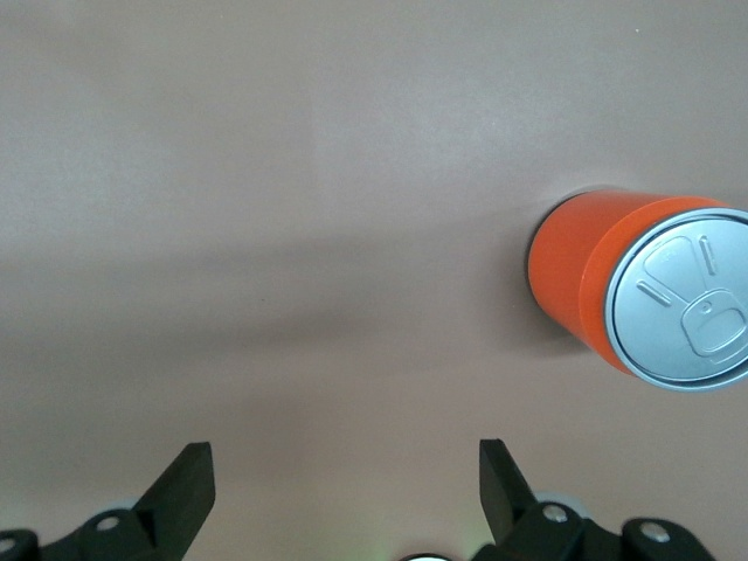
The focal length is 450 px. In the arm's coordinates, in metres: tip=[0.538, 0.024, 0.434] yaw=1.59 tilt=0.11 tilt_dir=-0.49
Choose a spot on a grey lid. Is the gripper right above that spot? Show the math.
Grey lid: at (676, 303)
Where the gripper would land: (384, 255)
Error right in the picture ≈ 0.261 m
Error up in the picture ≈ -0.011 m
Picture right, in the arm's axes = (cos(yaw), sin(yaw)) = (cos(1.59), sin(1.59)) = (-0.019, 1.000)
Picture up, in the arm's axes = (-sin(yaw), cos(yaw)) = (-1.000, -0.019)
Move = error right · picture right + error up · picture up = 0.261 · (-0.019, 1.000) + (-0.011) · (-1.000, -0.019) = (0.006, 0.261) m
Target = tip + move = (0.538, 0.024) + (0.006, 0.261) = (0.544, 0.285) m
Distance to move = √(0.006² + 0.261²) = 0.261 m
Lined up (within 0.02 m)? 0.261 ≥ 0.02, so no
